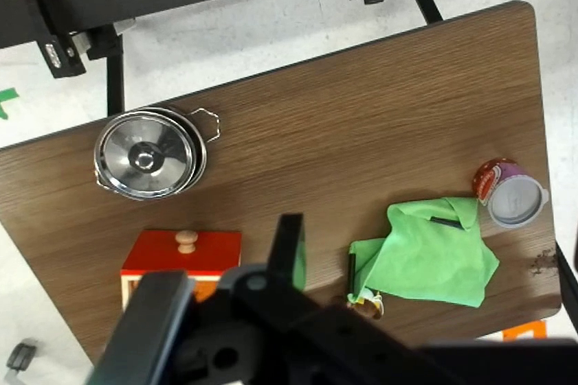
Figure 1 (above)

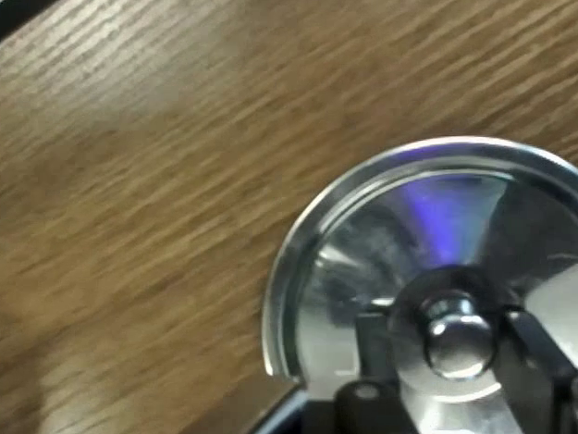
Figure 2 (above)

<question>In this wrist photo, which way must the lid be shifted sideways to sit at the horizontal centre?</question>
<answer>left</answer>
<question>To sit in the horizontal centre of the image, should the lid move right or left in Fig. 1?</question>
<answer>right</answer>
